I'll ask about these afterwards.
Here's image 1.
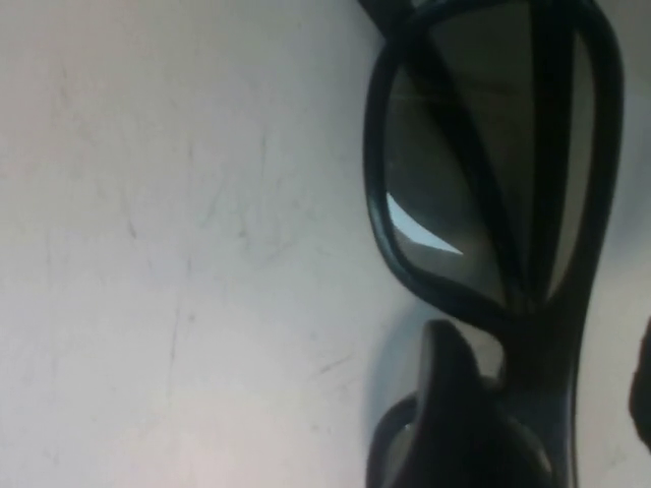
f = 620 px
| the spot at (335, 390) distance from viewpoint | 16 cm |
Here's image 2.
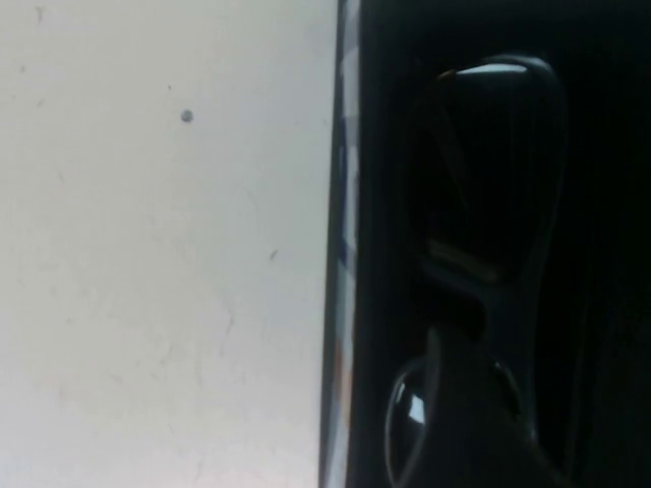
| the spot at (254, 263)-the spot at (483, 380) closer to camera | the spot at (483, 380) |
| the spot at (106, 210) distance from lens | 17 cm |
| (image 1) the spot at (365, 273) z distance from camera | 15 cm |
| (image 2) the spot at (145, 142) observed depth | 17 cm |
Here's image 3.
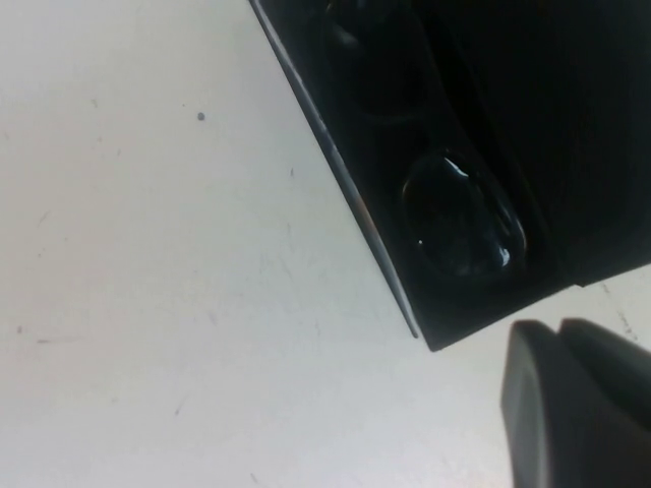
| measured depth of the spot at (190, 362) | 29 cm |
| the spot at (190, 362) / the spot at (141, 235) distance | 6 cm |
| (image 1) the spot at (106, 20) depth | 13 cm |
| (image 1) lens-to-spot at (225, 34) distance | 14 cm |
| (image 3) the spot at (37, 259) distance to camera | 28 cm |
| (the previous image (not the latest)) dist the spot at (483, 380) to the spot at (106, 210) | 12 cm |
